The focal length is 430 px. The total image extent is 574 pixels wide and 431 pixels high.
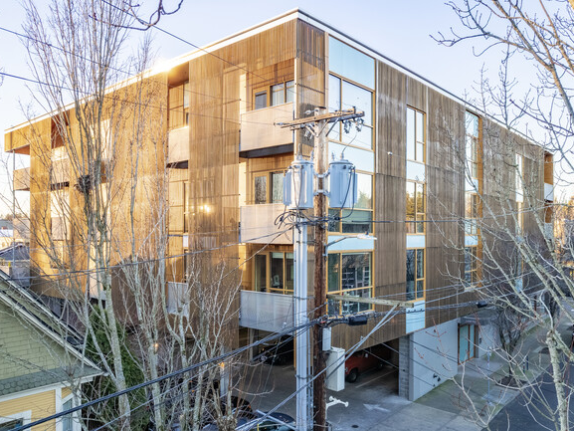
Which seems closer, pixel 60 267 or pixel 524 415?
pixel 60 267

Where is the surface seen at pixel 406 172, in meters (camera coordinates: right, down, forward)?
(4.61, -1.65, 16.66)

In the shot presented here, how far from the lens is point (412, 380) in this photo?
1667 centimetres

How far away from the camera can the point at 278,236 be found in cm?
1276

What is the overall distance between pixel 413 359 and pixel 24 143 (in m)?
22.9

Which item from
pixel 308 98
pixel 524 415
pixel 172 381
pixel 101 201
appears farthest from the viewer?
pixel 524 415

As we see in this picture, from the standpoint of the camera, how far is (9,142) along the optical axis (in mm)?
24844

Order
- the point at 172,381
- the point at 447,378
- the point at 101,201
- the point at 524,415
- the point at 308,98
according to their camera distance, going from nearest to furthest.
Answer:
the point at 101,201, the point at 172,381, the point at 308,98, the point at 524,415, the point at 447,378

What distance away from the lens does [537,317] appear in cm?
519

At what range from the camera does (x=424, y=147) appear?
17.9 meters

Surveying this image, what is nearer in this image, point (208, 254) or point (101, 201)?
point (101, 201)

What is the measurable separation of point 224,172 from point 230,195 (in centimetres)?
80

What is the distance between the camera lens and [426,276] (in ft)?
58.5

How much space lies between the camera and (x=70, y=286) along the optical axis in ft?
26.0

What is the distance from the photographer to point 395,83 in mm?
16151

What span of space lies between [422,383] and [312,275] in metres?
8.06

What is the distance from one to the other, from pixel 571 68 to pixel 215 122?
1226cm

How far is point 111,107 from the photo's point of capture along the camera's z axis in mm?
7940

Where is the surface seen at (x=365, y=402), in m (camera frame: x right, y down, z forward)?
(2.96, 7.05, 16.24)

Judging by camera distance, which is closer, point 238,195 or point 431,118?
point 238,195

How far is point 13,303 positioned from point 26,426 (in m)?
6.50

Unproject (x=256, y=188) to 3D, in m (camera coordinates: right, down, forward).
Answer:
(-1.13, -0.98, 15.70)

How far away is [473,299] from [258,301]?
488 inches
